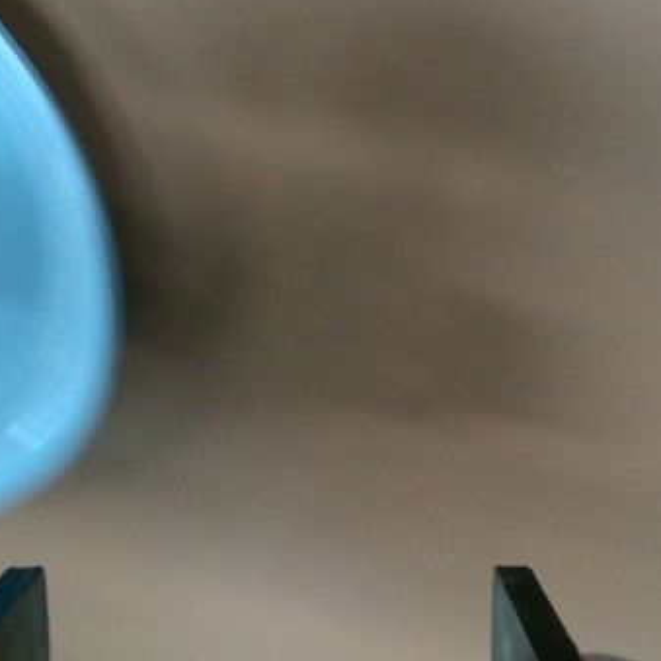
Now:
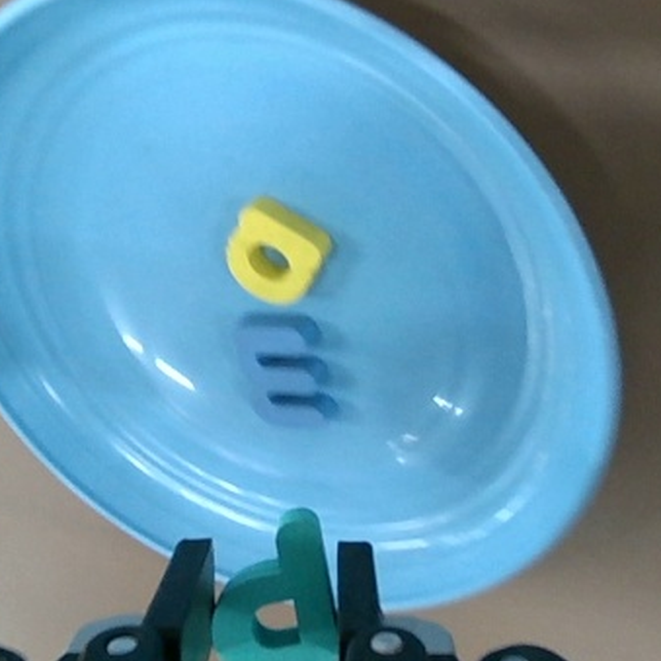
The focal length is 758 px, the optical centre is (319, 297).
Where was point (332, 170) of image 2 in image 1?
out of view
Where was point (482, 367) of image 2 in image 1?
[23, 288]
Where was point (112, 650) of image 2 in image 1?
on the gripper
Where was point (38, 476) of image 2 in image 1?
out of view
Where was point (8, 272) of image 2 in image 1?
out of view
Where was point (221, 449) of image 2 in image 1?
out of view
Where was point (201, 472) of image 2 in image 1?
out of view
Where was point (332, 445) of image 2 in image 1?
out of view
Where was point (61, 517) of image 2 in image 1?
out of view
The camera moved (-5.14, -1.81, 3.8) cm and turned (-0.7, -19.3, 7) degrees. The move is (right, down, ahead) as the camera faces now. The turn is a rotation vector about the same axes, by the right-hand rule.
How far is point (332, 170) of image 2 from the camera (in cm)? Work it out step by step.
Same point in image 1: out of view, so can't triangulate
Depth by eye: about 18.5 cm
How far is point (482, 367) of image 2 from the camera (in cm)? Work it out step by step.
Same point in image 1: (23, 288)
Lens distortion: small
Corrected for the turn = (23, 288) rotated by (0.7, 19.3, -7) degrees = (292, 298)
Disparity in x = 292 - 482 = -190 px
Pixels from centre = 292 - 319 = -27 px
Depth = (focal length * move right - pixels from centre * move ahead) / disparity = (758 * (-5.14) - (-27) * 3.8) / (-190) = (-3896.12 - (-102.6)) / (-190) = -3793.52 / (-190) = 20.0 cm
